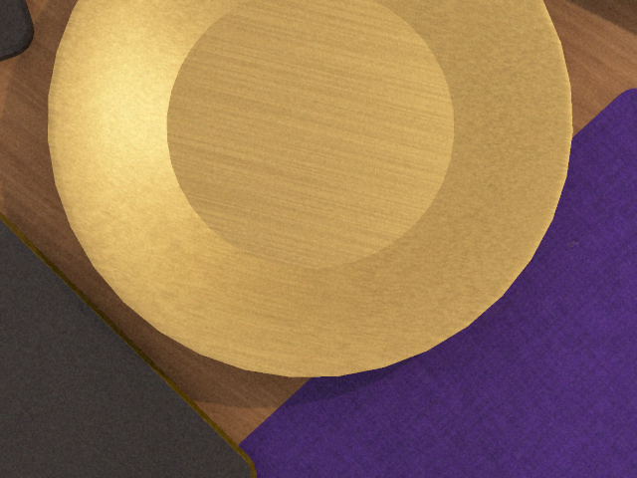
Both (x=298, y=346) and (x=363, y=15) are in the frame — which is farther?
(x=363, y=15)

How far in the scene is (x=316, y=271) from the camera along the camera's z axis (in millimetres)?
516

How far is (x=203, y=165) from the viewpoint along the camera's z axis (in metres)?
0.522

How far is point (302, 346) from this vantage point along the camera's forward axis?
0.497m

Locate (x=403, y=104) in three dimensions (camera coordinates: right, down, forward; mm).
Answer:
(34, -54, 525)

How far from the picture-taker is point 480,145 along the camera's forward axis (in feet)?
1.702

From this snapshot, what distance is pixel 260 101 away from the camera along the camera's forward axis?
0.526 meters

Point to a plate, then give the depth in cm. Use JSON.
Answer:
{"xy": [310, 167], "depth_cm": 52.2}

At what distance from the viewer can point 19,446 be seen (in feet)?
1.652

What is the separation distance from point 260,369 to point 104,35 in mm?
145

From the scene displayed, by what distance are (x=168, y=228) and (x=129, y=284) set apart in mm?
30

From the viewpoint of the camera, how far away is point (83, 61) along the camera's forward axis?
511mm

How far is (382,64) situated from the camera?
0.528 meters

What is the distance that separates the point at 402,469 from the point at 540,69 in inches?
6.47

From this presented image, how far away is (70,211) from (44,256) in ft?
0.089

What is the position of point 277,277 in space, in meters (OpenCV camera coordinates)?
(-0.016, 0.015, 0.514)
